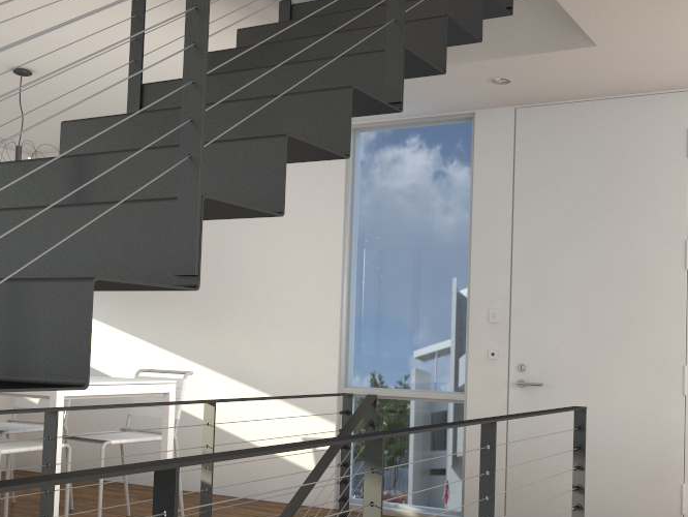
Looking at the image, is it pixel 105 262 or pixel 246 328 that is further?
pixel 246 328

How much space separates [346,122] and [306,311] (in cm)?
331

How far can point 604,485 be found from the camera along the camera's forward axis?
171 inches

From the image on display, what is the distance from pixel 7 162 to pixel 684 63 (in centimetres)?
292

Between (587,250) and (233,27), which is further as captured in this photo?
(587,250)

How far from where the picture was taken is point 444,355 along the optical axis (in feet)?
16.2

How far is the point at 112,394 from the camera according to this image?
3.98 meters

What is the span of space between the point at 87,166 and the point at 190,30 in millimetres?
594

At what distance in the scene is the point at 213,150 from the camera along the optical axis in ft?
6.44

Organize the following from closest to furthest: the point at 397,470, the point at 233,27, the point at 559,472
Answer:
the point at 233,27, the point at 559,472, the point at 397,470

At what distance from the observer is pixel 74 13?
3.79 metres

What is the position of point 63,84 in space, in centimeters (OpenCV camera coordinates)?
(-142, -88, 481)

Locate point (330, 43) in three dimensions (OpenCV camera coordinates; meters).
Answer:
(-0.04, -0.63, 2.74)

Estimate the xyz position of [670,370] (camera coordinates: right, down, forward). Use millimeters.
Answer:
(1548, 529, 4225)

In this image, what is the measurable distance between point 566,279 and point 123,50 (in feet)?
7.74

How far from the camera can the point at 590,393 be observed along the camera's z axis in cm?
442

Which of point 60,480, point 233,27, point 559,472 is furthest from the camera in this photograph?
point 559,472

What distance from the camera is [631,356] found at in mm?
4332

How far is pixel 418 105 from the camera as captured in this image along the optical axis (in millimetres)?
4887

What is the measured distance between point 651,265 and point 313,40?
2.31 metres

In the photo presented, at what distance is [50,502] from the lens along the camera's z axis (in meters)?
2.58

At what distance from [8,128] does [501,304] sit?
328 cm

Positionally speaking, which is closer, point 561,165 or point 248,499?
point 561,165
